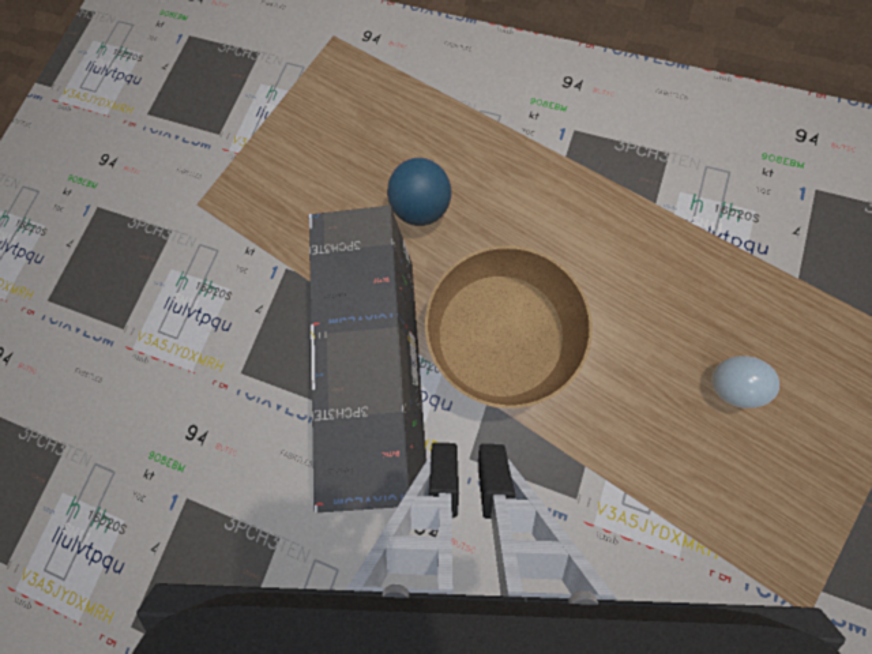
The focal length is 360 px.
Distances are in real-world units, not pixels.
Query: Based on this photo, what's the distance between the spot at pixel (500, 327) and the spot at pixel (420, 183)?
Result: 138 mm
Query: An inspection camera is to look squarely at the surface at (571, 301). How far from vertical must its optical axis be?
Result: 85 deg
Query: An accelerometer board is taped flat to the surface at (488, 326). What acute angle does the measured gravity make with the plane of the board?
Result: 90 deg
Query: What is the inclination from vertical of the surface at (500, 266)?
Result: 10 deg
